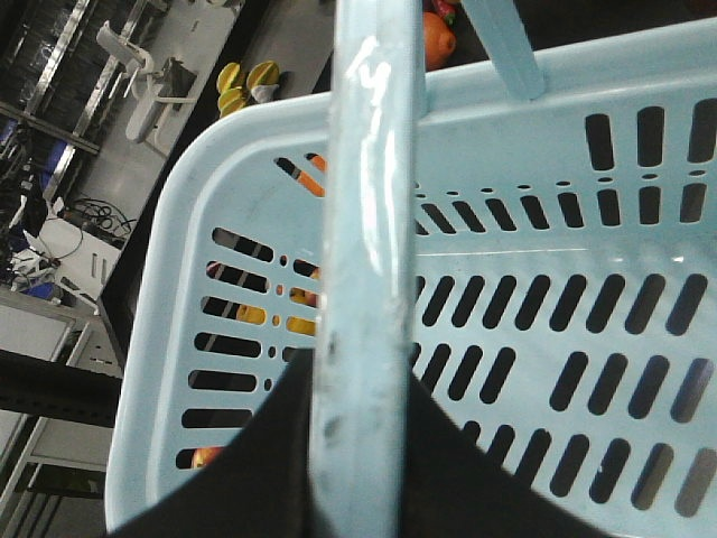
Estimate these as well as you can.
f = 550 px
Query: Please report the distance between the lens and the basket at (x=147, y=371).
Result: 22.7 cm
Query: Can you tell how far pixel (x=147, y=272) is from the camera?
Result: 23.2 cm
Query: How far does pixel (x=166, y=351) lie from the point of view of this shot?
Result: 23.4 cm
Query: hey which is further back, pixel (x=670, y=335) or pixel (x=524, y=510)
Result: pixel (x=670, y=335)
